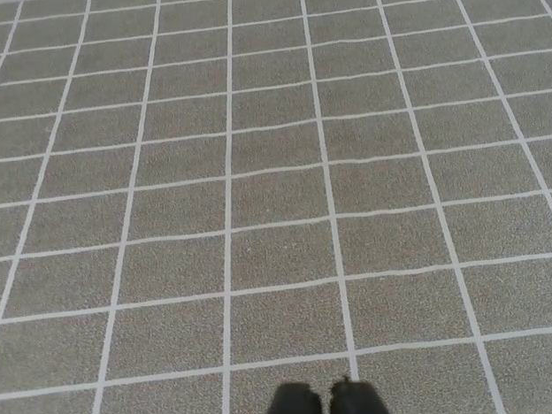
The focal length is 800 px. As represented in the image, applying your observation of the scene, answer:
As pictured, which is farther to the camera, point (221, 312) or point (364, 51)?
point (364, 51)

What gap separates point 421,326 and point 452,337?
0.012 meters

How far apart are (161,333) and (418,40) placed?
0.800 feet

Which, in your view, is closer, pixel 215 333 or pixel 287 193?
pixel 215 333

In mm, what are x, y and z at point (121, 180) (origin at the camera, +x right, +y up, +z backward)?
(-74, 12, -390)

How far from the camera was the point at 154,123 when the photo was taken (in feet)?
1.393

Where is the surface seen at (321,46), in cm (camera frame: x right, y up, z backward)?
(2.7, 9.3, -46.6)

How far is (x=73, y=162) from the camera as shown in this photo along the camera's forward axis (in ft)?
1.330

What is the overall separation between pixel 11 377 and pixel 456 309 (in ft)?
0.562

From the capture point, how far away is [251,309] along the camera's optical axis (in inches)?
12.49

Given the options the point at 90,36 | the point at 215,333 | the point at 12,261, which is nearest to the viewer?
the point at 215,333

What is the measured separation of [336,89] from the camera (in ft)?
1.414

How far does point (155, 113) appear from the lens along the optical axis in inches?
17.00

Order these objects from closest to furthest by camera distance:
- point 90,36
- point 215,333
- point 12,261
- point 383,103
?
point 215,333 → point 12,261 → point 383,103 → point 90,36

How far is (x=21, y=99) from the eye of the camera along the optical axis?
456mm

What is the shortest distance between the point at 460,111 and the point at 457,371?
0.540 ft

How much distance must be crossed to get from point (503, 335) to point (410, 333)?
0.112 ft

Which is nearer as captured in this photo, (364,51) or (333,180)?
(333,180)

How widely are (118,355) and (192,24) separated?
26.0cm

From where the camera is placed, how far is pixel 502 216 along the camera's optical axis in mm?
342

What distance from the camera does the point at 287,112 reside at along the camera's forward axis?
1.378 feet

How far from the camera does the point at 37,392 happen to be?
297mm

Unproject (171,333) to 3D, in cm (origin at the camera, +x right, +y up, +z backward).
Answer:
(-4.1, -4.9, -31.2)
